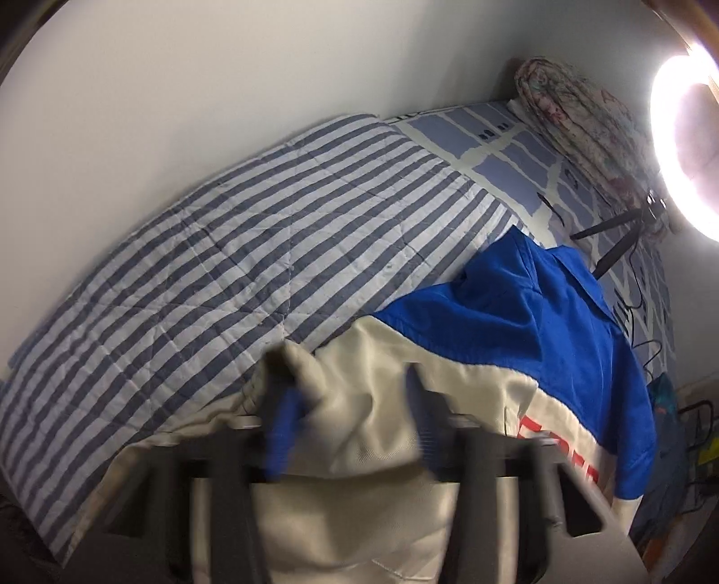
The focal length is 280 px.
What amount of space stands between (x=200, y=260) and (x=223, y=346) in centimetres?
7.8

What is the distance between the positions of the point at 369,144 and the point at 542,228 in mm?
296

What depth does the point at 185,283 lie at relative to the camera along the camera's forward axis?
19.8cm

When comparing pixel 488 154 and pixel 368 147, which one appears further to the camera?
pixel 488 154

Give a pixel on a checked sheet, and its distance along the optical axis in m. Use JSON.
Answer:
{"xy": [517, 148], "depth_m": 0.508}

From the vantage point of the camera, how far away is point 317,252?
23.5cm

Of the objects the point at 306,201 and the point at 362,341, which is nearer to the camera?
the point at 362,341

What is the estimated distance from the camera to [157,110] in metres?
0.180

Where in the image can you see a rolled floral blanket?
(580,112)

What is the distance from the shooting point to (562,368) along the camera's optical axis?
0.781ft

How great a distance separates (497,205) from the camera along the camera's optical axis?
0.323m

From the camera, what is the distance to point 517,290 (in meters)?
0.211

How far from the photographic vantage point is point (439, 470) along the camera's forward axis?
6.1 cm

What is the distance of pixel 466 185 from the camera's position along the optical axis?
1.066ft

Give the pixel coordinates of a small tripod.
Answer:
[625,243]

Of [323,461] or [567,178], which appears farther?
[567,178]

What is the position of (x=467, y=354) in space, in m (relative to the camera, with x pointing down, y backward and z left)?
(0.040, -0.188, -0.085)

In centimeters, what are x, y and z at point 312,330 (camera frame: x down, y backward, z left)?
(2.3, -20.3, 2.7)

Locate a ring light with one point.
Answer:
(688, 148)

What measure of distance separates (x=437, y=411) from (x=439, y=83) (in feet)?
2.345

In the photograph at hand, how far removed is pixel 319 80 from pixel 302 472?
443 mm
